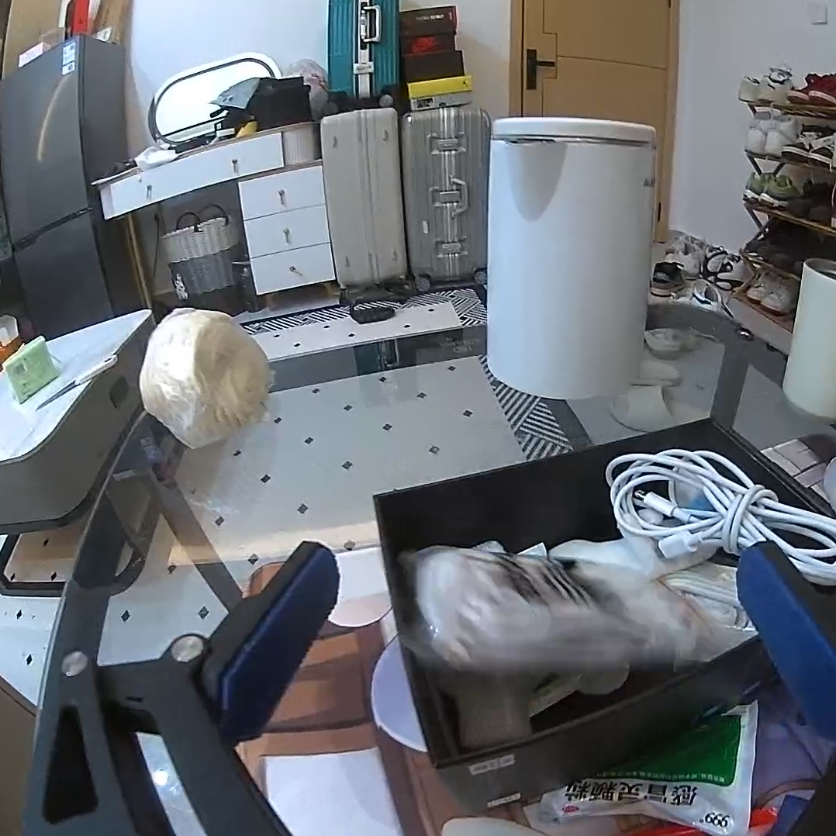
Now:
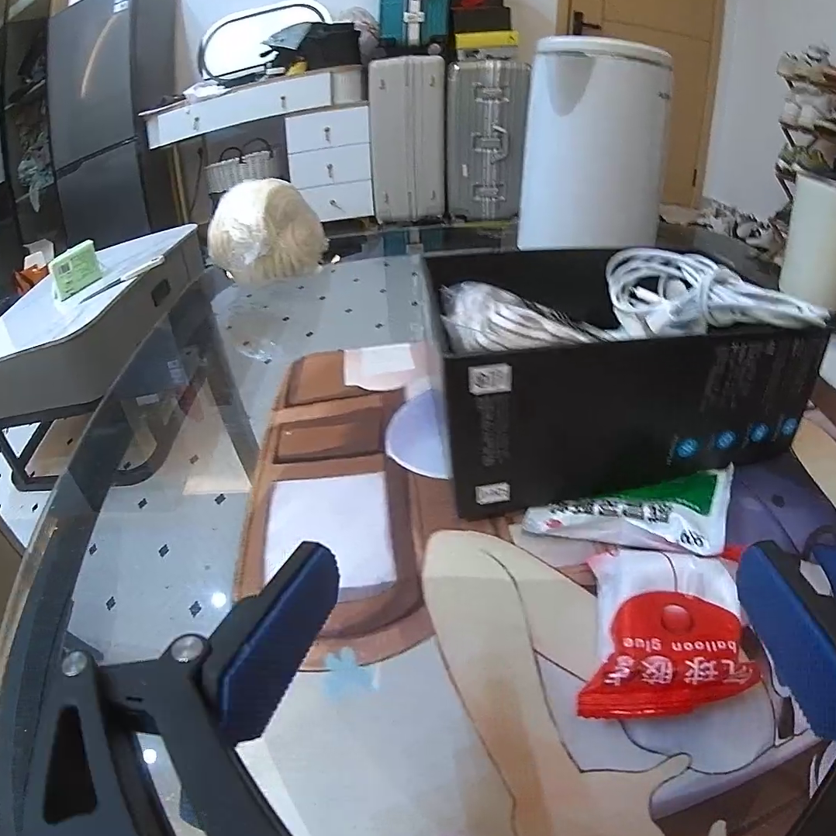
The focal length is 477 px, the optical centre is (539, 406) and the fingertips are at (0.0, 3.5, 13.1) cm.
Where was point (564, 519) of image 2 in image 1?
[582, 805]
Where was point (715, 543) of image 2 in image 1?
[740, 817]
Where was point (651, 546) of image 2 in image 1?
[674, 832]
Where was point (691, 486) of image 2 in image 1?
[715, 748]
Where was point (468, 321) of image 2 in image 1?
[438, 621]
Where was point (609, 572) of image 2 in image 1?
out of view
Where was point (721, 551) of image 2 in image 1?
[746, 824]
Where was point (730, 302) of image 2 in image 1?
[762, 540]
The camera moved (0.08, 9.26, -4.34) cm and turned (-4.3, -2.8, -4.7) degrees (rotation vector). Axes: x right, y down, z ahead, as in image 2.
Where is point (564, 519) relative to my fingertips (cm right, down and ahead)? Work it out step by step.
Same point in image 1: (582, 805)
Lens distortion: too large to triangulate
Estimated depth ~ 18.1 cm
Right of the camera = (x - centre x) * depth / focal length = (564 - 539) * 18.1 / 477 = 0.9 cm
Down from the camera = (y - centre y) * depth / focal length = (519 - 406) * 18.1 / 477 = 4.3 cm
From the fingertips = (right, down, depth) - fingertips = (0.9, 4.3, 18.1) - (0.0, 3.5, 13.1) = (0.9, 0.8, 5.0) cm
Between the fingers? no
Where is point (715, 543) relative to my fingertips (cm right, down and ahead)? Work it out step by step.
Same point in image 1: (740, 817)
Lens distortion: too large to triangulate
Estimated depth ~ 16.0 cm
Right of the camera ~ 6.4 cm
Down from the camera ~ 5.0 cm
From the fingertips = (right, down, depth) - fingertips = (6.4, 5.0, 16.0) - (0.0, 3.5, 13.1) = (6.4, 1.5, 2.9) cm
Between the fingers? no
